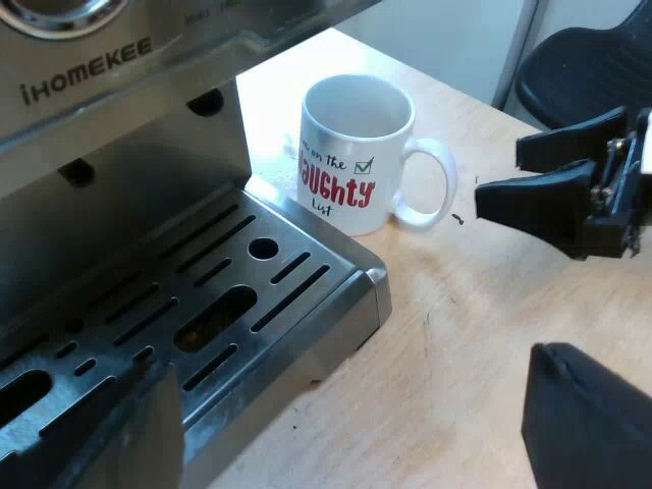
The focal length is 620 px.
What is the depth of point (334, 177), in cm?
43.1
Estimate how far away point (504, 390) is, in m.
0.397
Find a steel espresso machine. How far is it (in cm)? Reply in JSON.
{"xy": [102, 111], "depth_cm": 17.0}
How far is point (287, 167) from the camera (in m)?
0.522
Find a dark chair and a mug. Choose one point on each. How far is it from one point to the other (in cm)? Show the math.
Dark chair: pixel (590, 61), depth ≈ 104.6 cm
Mug: pixel (351, 153), depth ≈ 41.2 cm
Difference in the image plane ≈ 49.4 cm
Depth difference = 104.6 - 41.2 = 63.4 cm
Straight-line distance = √(difference in the image plane² + depth difference²) = √(49.4² + 63.4²) = 80.4 cm
